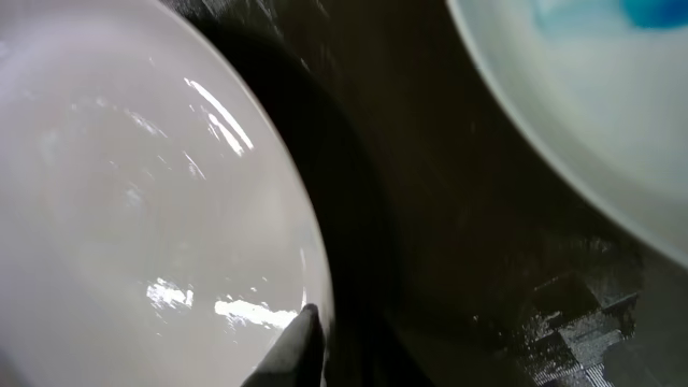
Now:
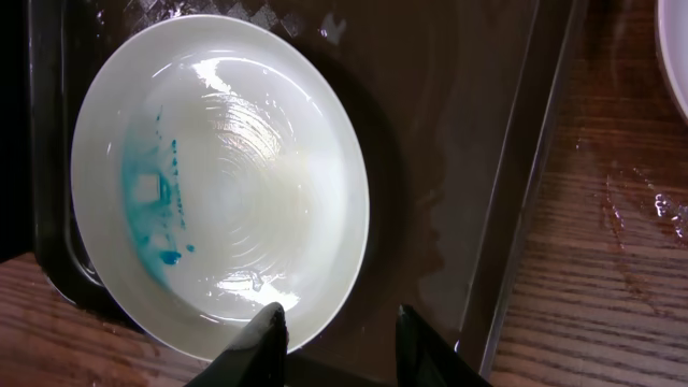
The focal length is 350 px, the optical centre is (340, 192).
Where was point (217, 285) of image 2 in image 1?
out of view
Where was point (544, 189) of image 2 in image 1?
out of view
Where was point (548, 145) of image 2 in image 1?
out of view
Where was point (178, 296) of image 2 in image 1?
out of view
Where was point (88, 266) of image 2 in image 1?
out of view
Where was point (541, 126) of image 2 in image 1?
out of view
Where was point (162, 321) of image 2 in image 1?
out of view
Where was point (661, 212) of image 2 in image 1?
out of view
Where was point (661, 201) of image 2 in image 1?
out of view
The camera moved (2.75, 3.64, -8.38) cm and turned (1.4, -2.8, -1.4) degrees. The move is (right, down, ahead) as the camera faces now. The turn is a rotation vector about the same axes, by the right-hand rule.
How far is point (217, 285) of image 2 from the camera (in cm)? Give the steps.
Match in image 1: out of view, so can't triangulate
Estimated depth ≈ 20.9 cm
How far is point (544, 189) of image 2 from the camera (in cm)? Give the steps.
Match in image 1: out of view, so can't triangulate
Estimated depth ≈ 15.5 cm
